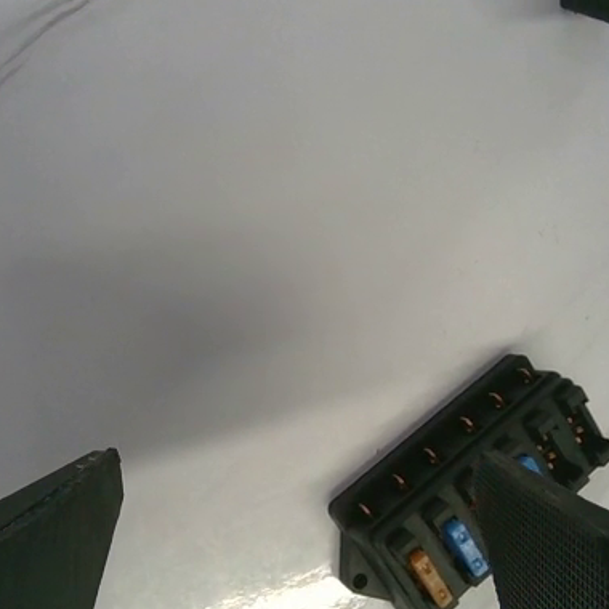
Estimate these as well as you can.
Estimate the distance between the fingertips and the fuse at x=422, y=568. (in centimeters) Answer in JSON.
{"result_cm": 7.3}

